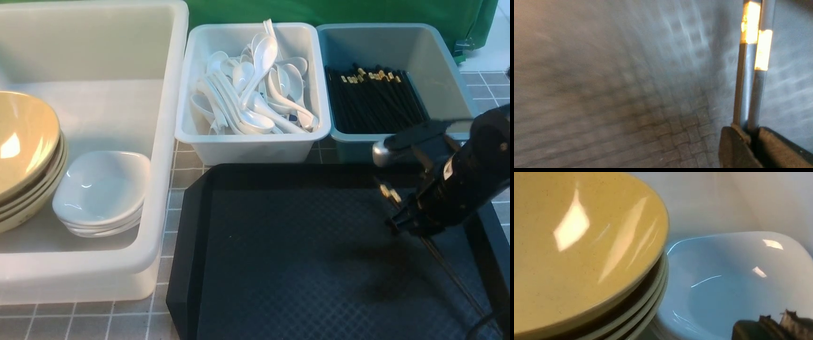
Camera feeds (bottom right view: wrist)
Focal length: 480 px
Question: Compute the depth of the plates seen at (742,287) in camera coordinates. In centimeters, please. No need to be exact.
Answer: 42

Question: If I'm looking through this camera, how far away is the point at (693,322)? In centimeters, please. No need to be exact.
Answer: 39

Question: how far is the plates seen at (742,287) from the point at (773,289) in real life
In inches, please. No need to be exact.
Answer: 1

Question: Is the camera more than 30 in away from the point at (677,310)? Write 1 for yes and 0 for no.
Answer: 0

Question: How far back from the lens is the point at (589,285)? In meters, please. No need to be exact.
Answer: 0.40

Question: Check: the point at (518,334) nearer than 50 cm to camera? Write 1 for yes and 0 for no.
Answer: 1

